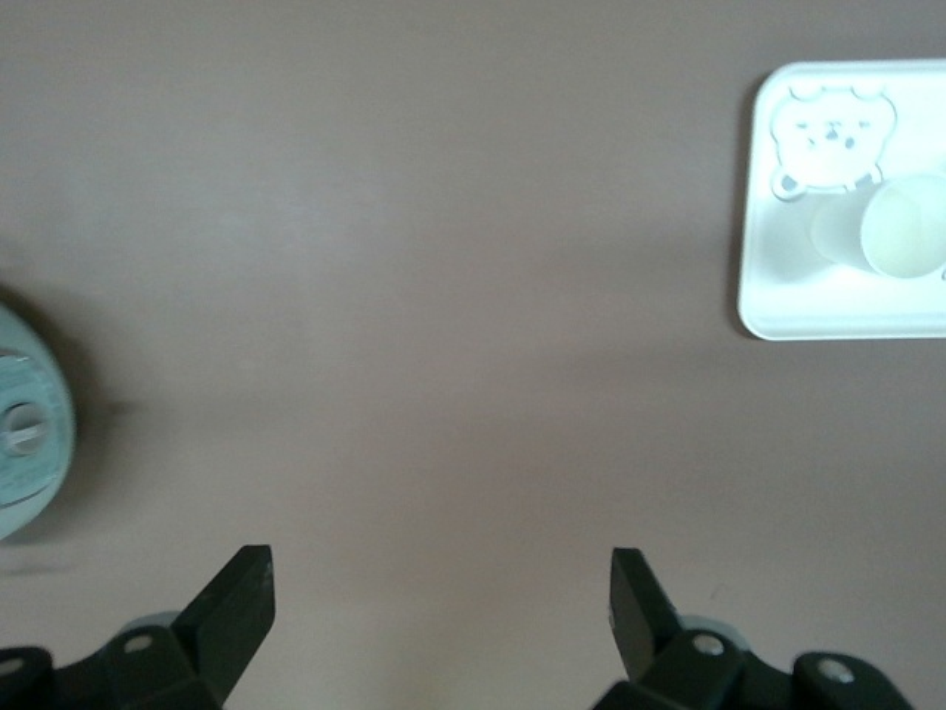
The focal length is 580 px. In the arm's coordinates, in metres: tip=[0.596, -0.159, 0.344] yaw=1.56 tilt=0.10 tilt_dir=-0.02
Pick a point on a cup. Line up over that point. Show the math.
Cup: pixel (849, 230)
Going straight down, the gripper lands at: (466, 356)
Gap right in the image ≈ 0.297 m
Gap up in the image ≈ 0.104 m
Image right, in the arm's axes = (cos(yaw), sin(yaw)) = (cos(1.56), sin(1.56)) = (0.011, 1.000)
Image up, in the arm's axes = (-sin(yaw), cos(yaw)) = (-1.000, 0.011)
Move = gap right * image right + gap up * image up = 0.297 * (0.011, 1.000) + 0.104 * (-1.000, 0.011) = (-0.101, 0.298) m
Target = tip + move = (0.596, -0.159) + (-0.101, 0.298) = (0.495, 0.139) m
Length of the move = sqrt((-0.101)^2 + 0.298^2) = 0.315 m
Lined up already (within 0.02 m)? 0.315 >= 0.02, so no
